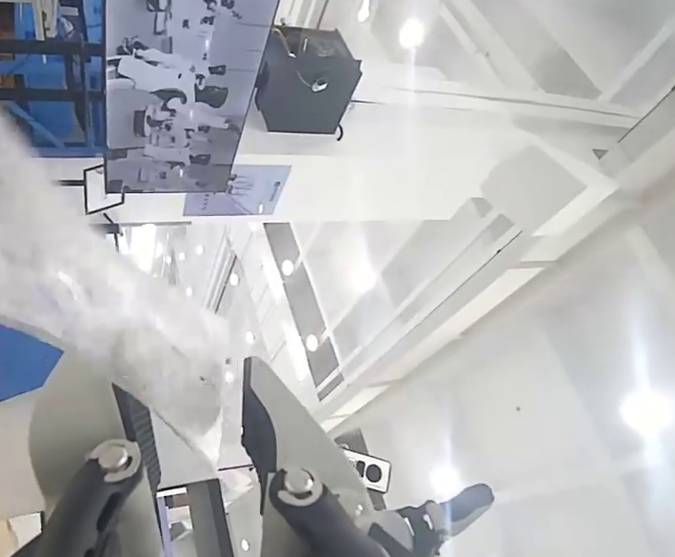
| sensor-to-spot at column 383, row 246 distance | 978 cm |
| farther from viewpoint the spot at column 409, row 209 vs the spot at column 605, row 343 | the spot at column 605, row 343 |
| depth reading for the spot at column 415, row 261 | 937 cm |
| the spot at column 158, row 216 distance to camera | 379 cm |
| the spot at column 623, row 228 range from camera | 675 cm |
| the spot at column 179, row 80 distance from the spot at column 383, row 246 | 746 cm |
